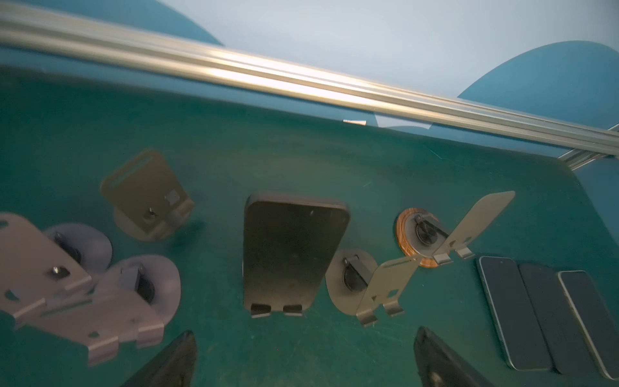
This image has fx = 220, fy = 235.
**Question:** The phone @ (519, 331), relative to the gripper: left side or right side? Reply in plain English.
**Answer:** My answer: right.

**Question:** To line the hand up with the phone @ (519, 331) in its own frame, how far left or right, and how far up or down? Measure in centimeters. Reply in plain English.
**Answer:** It's 31.1 cm to the right and 18.9 cm down in the gripper's frame.

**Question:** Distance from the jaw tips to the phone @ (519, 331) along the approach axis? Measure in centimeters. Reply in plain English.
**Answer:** Approximately 14.1 cm.

